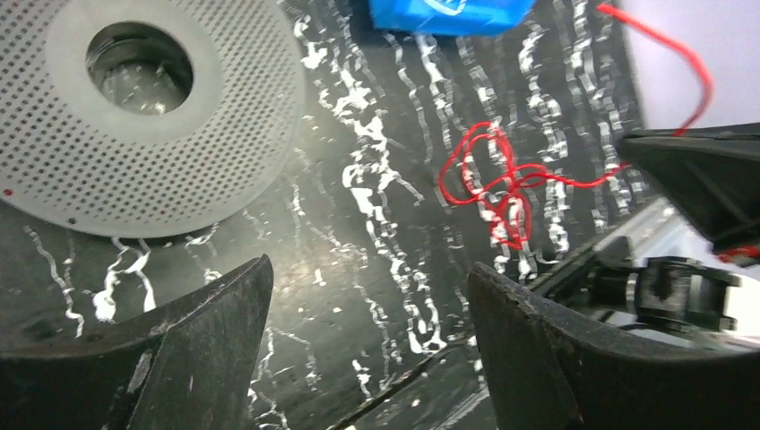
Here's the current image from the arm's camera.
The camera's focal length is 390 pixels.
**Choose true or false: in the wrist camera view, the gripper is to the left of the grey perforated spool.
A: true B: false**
B

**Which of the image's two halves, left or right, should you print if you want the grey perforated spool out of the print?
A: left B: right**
B

